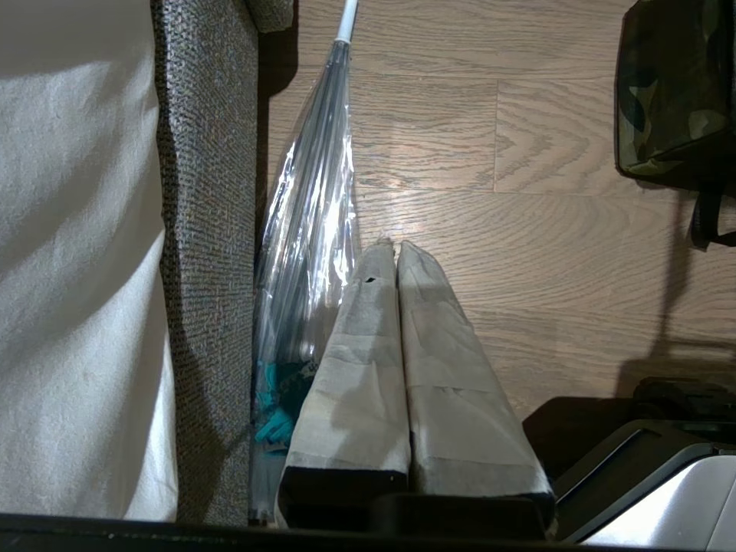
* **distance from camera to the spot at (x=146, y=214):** 23 cm
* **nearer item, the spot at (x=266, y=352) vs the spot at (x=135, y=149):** the spot at (x=135, y=149)
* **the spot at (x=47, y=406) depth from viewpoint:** 16 cm
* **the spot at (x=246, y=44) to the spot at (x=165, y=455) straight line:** 33 cm
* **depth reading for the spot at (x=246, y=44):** 41 cm
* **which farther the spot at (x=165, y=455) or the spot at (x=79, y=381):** the spot at (x=165, y=455)
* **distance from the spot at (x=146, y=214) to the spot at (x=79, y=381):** 9 cm
